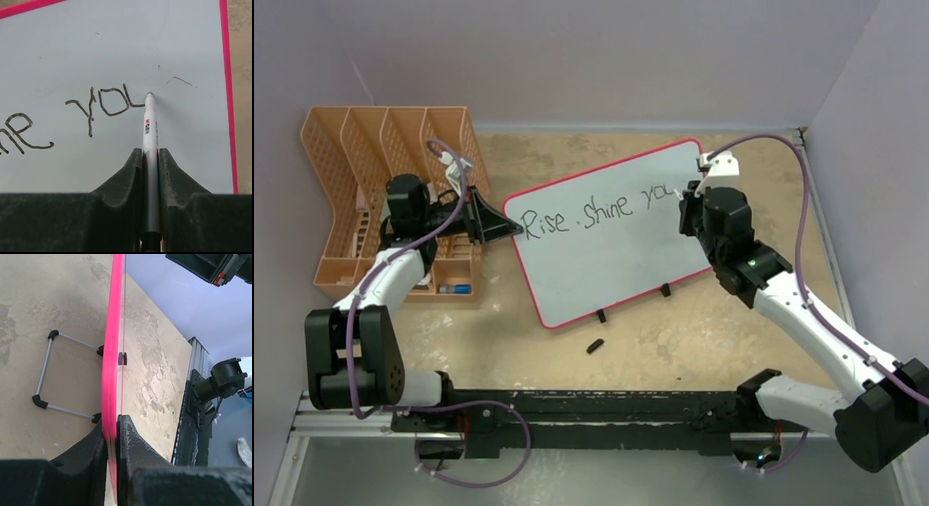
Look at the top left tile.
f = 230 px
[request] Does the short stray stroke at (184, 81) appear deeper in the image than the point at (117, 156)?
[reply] no
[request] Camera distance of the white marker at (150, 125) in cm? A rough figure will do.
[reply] 16 centimeters
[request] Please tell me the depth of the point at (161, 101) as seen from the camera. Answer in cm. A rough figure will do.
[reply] 20 centimeters
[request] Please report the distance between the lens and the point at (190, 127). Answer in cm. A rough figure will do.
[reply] 21 centimeters
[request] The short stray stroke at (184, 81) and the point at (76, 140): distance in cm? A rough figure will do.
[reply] 11 centimeters
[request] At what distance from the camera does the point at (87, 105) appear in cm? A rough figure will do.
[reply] 20 centimeters
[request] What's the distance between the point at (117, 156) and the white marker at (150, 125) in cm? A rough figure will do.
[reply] 8 centimeters
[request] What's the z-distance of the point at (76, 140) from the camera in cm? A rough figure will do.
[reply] 22 centimeters
